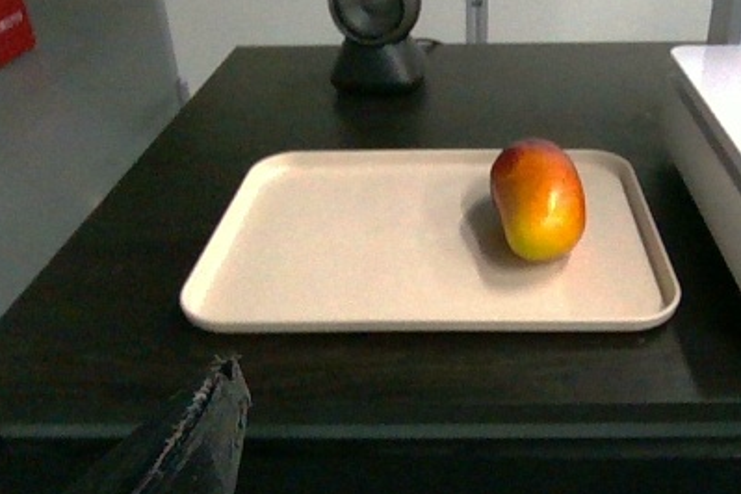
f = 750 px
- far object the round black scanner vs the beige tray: the round black scanner
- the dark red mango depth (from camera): 467 mm
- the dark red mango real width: 57 mm
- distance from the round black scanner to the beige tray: 324 mm
